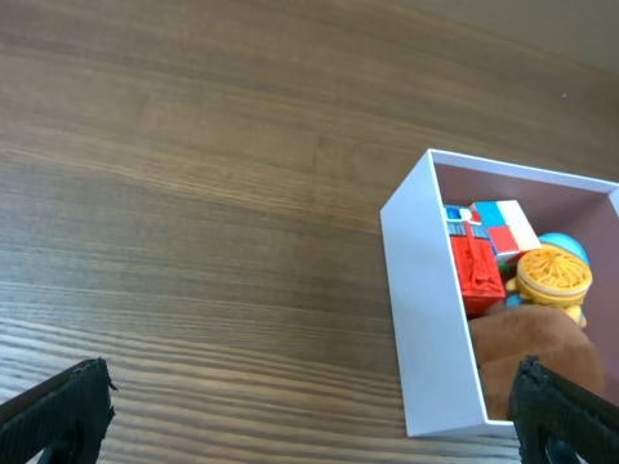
nearer the camera? pixel (x=298, y=45) or pixel (x=333, y=383)
[A] pixel (x=298, y=45)
[B] pixel (x=333, y=383)
B
What is the distance between the camera and pixel (x=61, y=365)?
[A] 3.4 centimeters
[B] 26.2 centimeters
[C] 13.3 centimeters
[D] 6.7 centimeters
B
In this picture, how far from the camera is pixel (x=303, y=334)?
[A] 31.3 centimeters
[B] 17.9 centimeters
A
Report the depth value at pixel (x=574, y=286).
[A] 31.3 centimeters
[B] 101.8 centimeters
[C] 56.4 centimeters
A
At what distance from the camera does pixel (x=352, y=444) appear?
[A] 84.1 centimeters
[B] 144.5 centimeters
[C] 48.9 centimeters
[D] 28.4 centimeters
D
